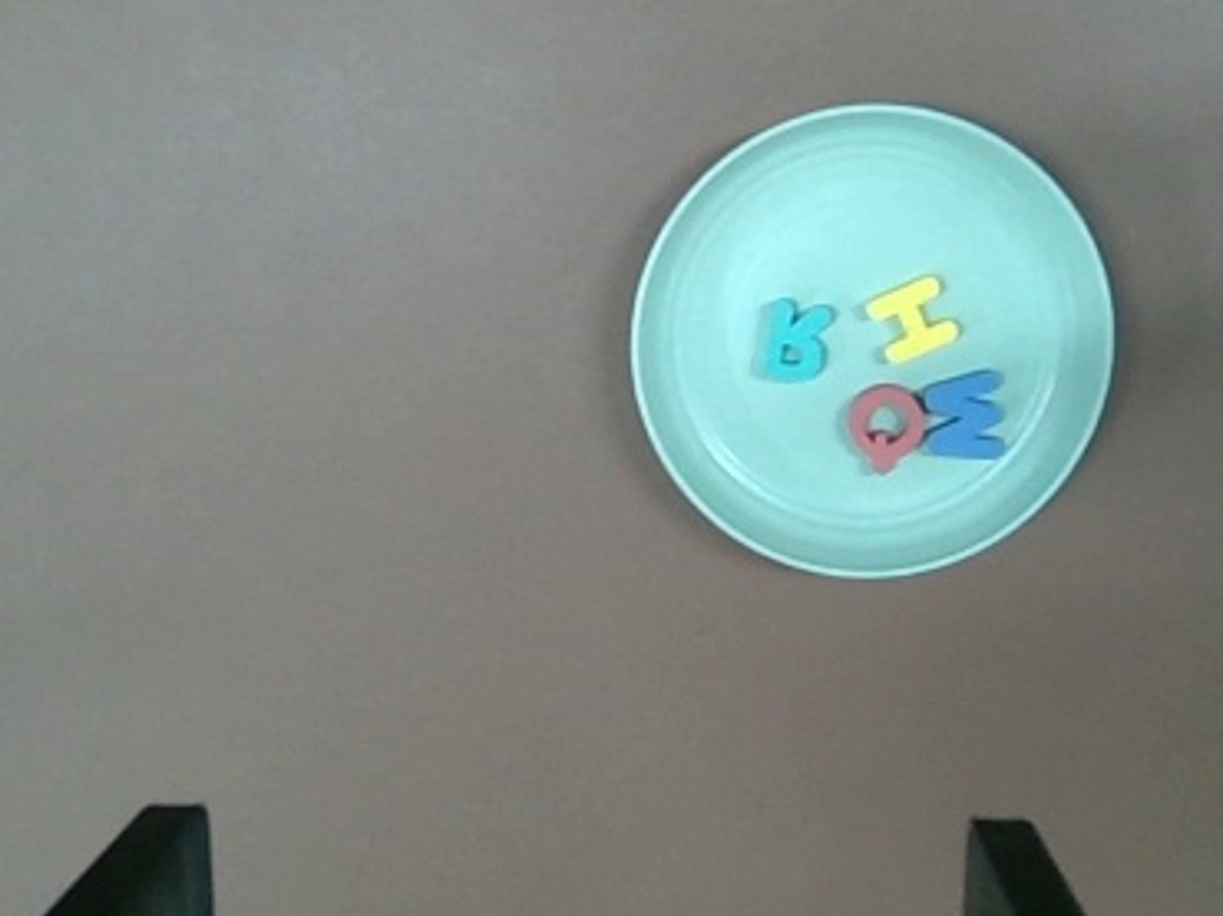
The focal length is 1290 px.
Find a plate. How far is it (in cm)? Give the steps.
Location: (870, 315)
Endpoints: (632, 342), (1112, 342)
Size in the image = 1112 - 632 = 480 px
Actual size ≈ 20.0 cm
Depth = focal length × actual size / size in the image = 1290 × 20.0 / 480 = 53.8 cm
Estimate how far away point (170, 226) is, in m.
0.56
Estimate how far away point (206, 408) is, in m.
0.58
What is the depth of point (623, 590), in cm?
58.8
